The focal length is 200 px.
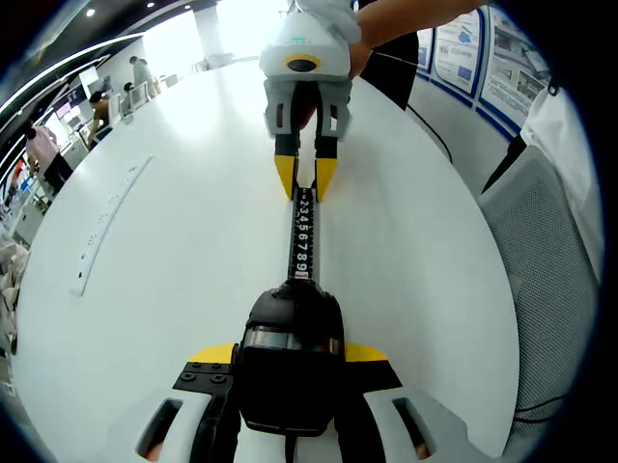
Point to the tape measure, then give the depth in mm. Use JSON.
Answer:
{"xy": [290, 358], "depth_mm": 63}

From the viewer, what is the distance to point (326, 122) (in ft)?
0.56

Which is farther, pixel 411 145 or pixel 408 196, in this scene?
pixel 411 145

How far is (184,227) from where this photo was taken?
0.21 meters

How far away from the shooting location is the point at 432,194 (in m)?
0.23

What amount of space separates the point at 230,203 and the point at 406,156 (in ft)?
0.89

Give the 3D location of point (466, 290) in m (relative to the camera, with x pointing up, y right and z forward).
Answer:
(-0.048, 0.178, 0.155)

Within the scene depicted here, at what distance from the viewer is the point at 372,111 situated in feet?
1.23

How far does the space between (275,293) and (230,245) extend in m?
0.12

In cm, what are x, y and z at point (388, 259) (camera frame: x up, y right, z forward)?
(-1.5, 8.6, 17.9)

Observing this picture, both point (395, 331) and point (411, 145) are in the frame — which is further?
point (411, 145)

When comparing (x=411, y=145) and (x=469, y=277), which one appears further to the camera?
(x=411, y=145)

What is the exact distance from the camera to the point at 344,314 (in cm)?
15.5

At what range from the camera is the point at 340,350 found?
0.228 feet

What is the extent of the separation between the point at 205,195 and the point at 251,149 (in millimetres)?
105

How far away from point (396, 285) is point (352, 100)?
47.2 cm

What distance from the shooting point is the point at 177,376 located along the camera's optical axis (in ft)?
0.41

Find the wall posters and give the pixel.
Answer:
(473, 47)

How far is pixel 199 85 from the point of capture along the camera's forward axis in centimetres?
66.5
